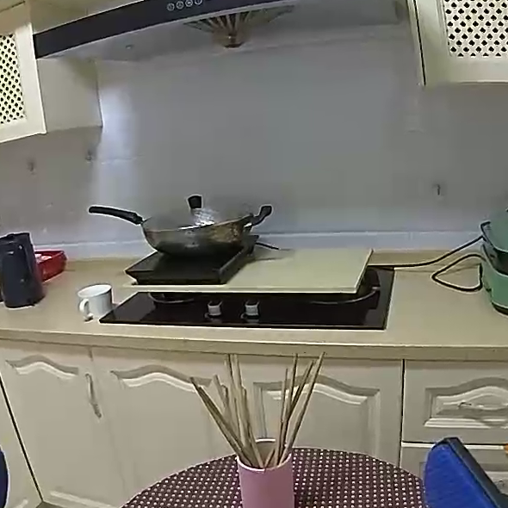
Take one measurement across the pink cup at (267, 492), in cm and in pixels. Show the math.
Actual size ≈ 7.7 cm
Edge pixels: (241, 496), (294, 490)
Apparent size = √((294 - 241)² + (496 - 490)²) = 53 px
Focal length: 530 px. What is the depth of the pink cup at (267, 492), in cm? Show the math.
Depth = focal length × actual size / apparent size = 530 × 7.7 / 53 = 77.0 cm
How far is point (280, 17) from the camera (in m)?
1.386
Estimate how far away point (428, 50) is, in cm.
104.8
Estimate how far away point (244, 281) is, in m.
1.322
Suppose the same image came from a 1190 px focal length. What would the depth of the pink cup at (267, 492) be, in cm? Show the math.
Depth = focal length × actual size / apparent size = 1190 × 7.7 / 53 = 172.9 cm
